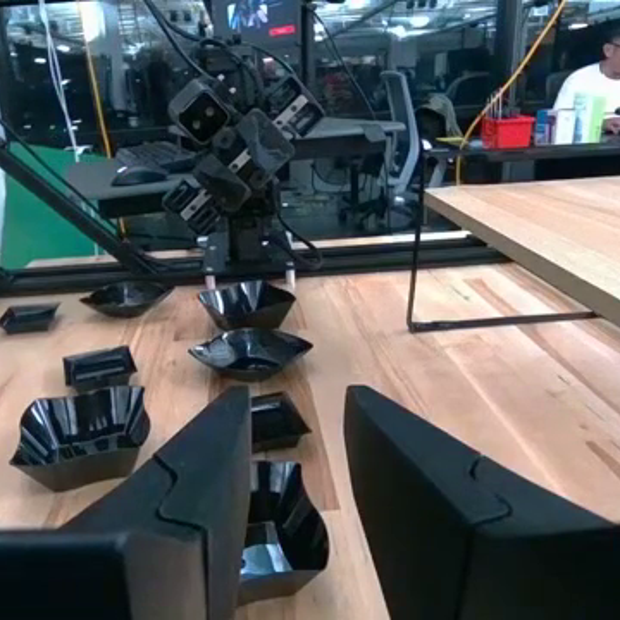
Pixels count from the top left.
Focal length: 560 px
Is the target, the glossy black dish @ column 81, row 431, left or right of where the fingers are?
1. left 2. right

1

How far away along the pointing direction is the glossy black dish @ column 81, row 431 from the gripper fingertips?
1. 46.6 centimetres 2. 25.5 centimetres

2

